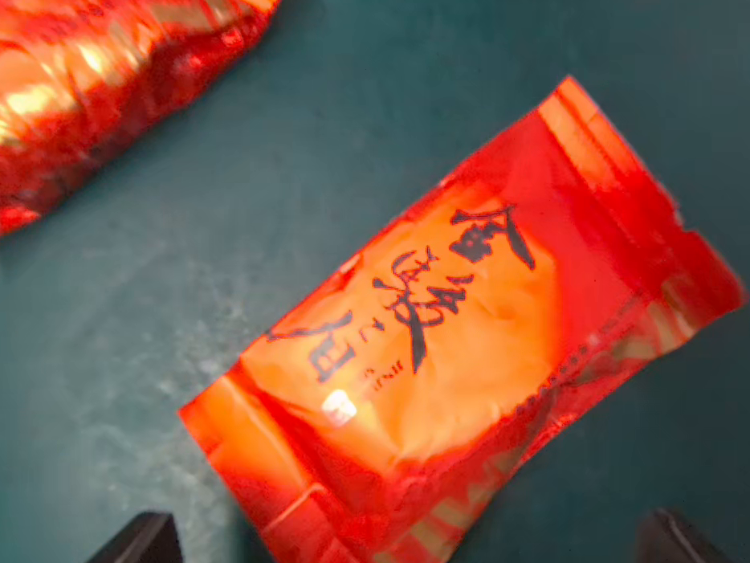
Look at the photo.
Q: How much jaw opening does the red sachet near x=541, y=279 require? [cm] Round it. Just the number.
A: 5
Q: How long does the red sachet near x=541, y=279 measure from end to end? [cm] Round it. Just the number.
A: 10
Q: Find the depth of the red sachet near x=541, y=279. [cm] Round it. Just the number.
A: 11
